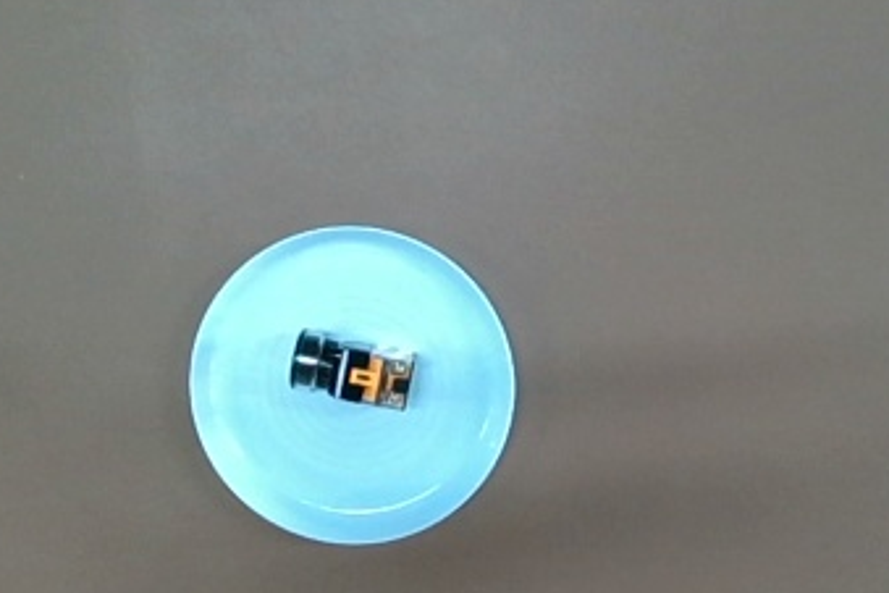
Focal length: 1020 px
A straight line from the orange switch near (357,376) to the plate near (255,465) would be 8.9 cm long.
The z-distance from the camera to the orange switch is 56.2 cm.
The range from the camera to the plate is 59.5 cm.
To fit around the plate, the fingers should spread 18.6 cm.
